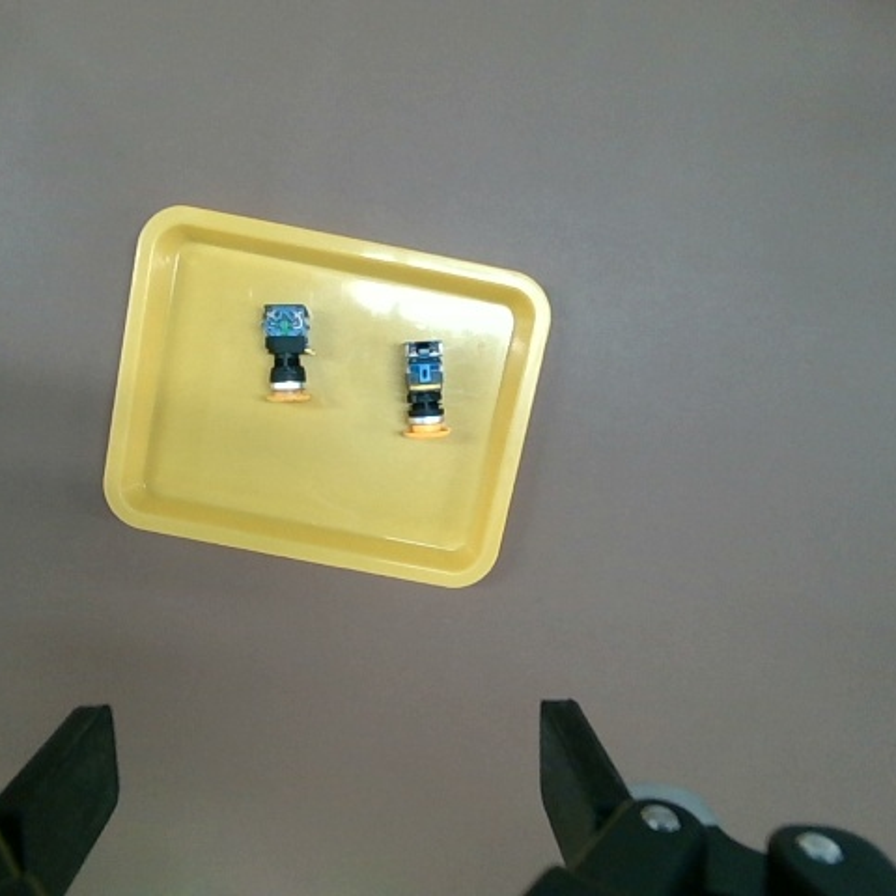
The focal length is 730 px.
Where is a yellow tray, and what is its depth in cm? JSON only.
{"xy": [320, 480], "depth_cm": 62.4}
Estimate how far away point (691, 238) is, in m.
0.588
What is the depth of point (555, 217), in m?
0.587
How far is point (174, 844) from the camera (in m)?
0.675
